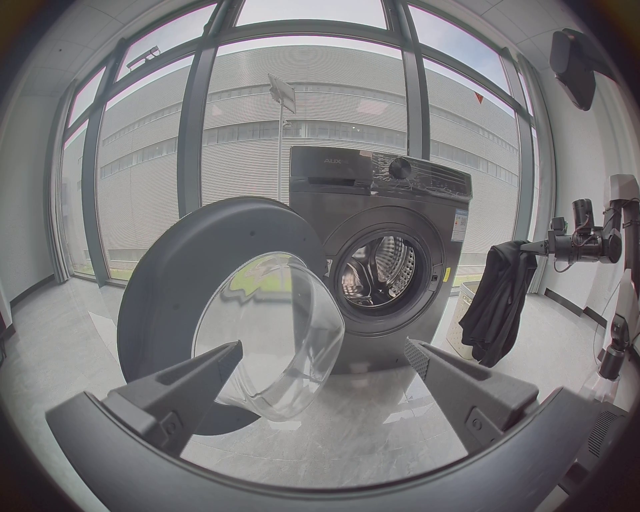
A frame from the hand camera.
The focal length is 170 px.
Prompt: The surface at (336, 273) or the surface at (375, 172): which one is nearer the camera?
Response: surface at (375, 172)

Prompt: Where in the image do you see a tape measure, and how far from the camera (in centimeters)?
Response: not visible

Prompt: Find the door. Give the pixel, then the depth in centimeters.
Response: (200, 259), 17.0 cm

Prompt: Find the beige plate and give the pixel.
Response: not visible

